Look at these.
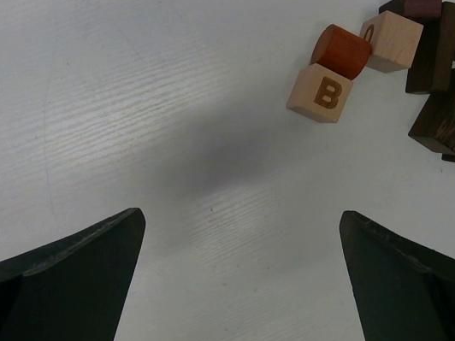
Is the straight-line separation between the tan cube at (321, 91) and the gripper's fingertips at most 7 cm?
no

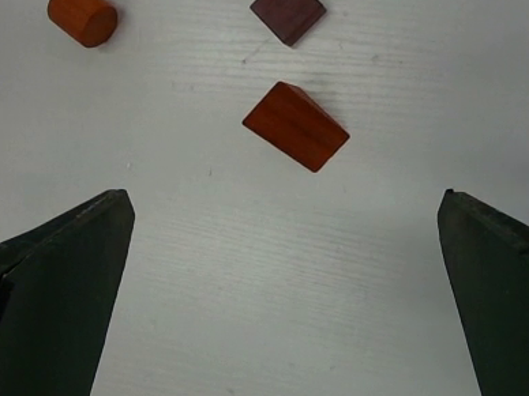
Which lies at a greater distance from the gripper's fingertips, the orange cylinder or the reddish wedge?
the orange cylinder

